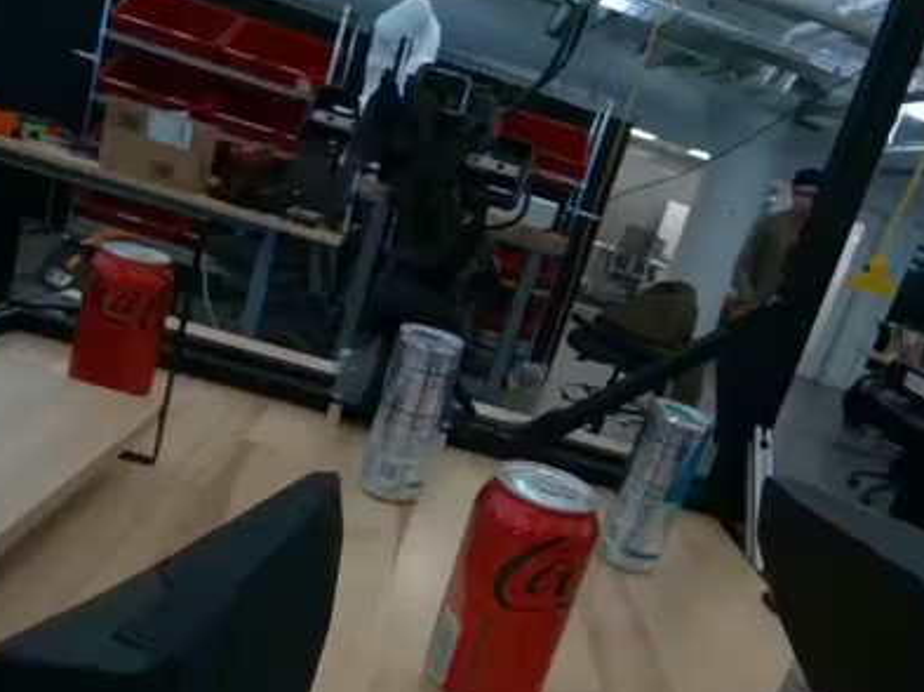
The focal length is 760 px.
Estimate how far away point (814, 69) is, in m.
4.737
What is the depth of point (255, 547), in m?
0.077
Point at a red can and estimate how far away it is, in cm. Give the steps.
Position in the image: (532, 526)
Opposite edges: (454, 569), (570, 608)
Size in the image = √((570 - 454)² + (608 - 569)²) = 122 px
True size ≈ 6.1 cm
Distance = focal length · true size / size in the image = 760 · 6.1 / 122 = 38.0 cm
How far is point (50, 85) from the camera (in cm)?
367.5
